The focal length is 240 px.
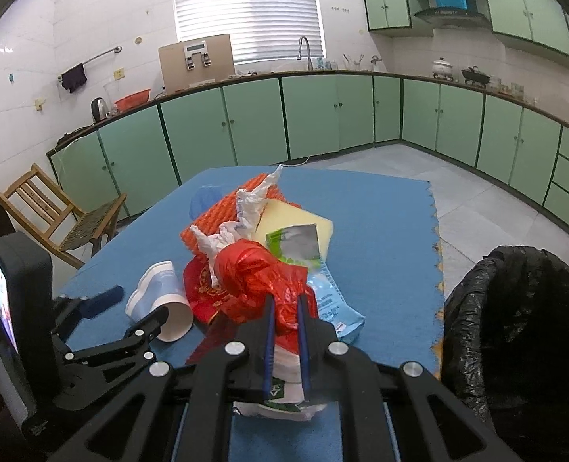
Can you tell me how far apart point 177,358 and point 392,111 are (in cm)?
259.7

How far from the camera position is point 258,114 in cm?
161.9

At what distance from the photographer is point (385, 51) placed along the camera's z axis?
2193mm

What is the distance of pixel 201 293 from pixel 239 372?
0.196m

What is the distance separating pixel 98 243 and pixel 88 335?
629 millimetres

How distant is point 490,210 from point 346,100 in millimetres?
1433

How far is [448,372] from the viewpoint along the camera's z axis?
147 millimetres

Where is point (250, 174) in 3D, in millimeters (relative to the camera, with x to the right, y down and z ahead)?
(-80, -132, 560)

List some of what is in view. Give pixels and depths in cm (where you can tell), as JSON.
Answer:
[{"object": "yellow sponge", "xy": [284, 217], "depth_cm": 25.8}, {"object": "crumpled red plastic bag", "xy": [261, 276], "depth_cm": 13.9}, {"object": "black-lined trash bin", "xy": [523, 320]}]

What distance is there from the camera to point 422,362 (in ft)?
0.546

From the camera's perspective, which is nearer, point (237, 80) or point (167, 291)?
point (167, 291)

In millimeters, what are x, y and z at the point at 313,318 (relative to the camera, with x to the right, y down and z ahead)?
(12, 37, 97)

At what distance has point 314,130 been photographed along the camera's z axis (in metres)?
1.861

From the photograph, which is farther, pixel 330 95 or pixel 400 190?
pixel 330 95

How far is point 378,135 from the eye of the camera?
2157 millimetres

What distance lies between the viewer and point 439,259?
10.31 inches

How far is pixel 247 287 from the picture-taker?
0.449 feet

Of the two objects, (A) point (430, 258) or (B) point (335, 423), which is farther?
(A) point (430, 258)
